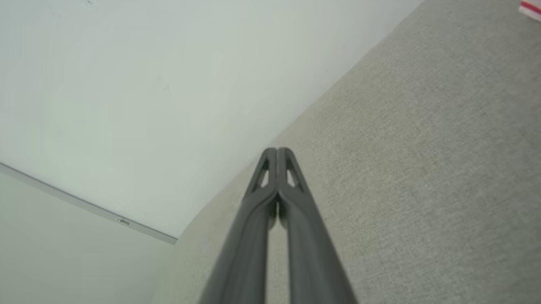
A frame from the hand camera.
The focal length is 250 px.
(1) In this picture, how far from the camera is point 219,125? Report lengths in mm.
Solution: ~715 mm
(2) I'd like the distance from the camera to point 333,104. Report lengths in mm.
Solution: ~386 mm
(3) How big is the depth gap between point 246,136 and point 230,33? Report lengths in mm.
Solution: ~176 mm
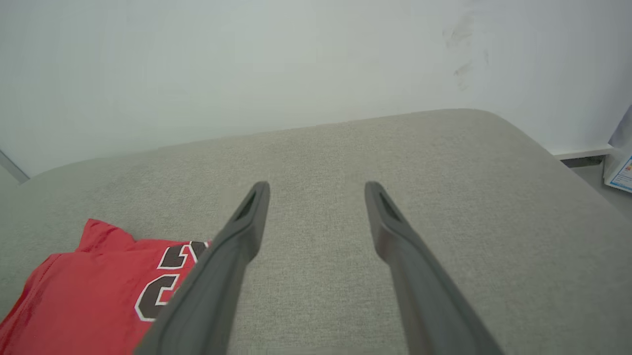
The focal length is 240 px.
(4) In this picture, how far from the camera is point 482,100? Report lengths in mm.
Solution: ~612 mm
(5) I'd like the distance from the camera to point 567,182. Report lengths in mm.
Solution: ~285 mm
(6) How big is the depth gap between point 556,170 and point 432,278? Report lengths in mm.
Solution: ~240 mm
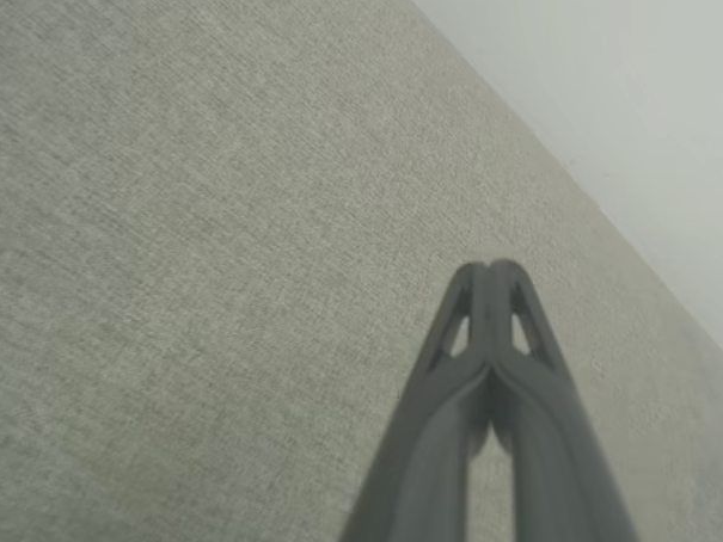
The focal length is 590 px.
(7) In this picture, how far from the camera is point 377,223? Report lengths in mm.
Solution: ~258 mm
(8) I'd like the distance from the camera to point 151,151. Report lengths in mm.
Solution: ~206 mm
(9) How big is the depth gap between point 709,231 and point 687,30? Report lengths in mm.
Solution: ~149 mm
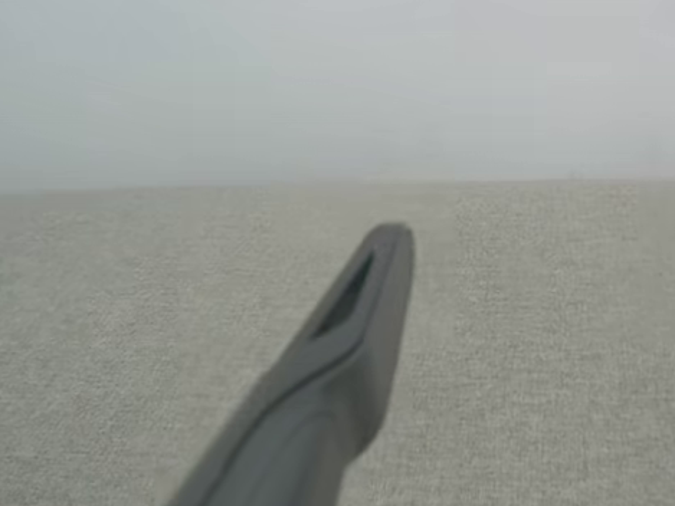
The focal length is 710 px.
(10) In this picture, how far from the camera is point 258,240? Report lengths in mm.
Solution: ~454 mm
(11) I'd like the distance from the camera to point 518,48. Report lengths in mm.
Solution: ~562 mm
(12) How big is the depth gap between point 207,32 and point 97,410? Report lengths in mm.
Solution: ~288 mm
